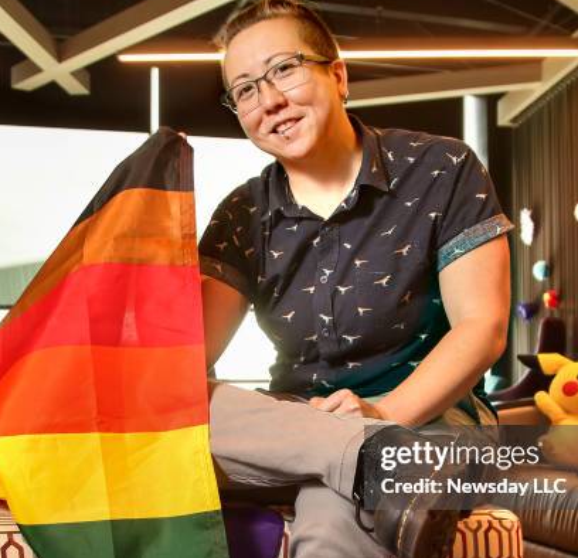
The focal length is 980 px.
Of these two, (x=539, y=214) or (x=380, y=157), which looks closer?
(x=380, y=157)

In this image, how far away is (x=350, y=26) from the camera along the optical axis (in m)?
8.71

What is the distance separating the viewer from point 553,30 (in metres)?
8.88

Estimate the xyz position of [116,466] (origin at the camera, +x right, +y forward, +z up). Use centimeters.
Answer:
(-25, 139, -27)

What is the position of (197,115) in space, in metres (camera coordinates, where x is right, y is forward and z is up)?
(-0.85, 9.20, 1.53)

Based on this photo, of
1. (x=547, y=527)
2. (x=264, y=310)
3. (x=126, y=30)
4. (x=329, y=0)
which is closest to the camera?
(x=264, y=310)

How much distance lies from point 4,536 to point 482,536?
71 centimetres

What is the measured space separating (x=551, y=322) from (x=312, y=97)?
20.6 ft

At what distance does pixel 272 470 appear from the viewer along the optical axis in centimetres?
136

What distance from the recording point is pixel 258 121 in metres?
1.79

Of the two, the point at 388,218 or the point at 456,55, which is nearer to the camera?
the point at 388,218

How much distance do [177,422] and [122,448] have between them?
89 millimetres

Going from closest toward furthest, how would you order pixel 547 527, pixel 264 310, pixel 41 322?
pixel 41 322 < pixel 264 310 < pixel 547 527

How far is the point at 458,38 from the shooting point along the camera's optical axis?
665 centimetres

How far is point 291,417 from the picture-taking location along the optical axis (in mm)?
1361

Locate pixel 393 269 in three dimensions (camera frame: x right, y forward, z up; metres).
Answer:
(0.18, 1.68, 0.02)

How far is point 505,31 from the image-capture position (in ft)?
28.9

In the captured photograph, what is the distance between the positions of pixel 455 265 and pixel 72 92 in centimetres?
740

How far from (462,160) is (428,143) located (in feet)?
0.26

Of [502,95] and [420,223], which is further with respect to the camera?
[502,95]

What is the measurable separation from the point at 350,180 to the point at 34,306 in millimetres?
607

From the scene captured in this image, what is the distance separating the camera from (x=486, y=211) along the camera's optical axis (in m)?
1.68

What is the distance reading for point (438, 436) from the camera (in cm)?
123
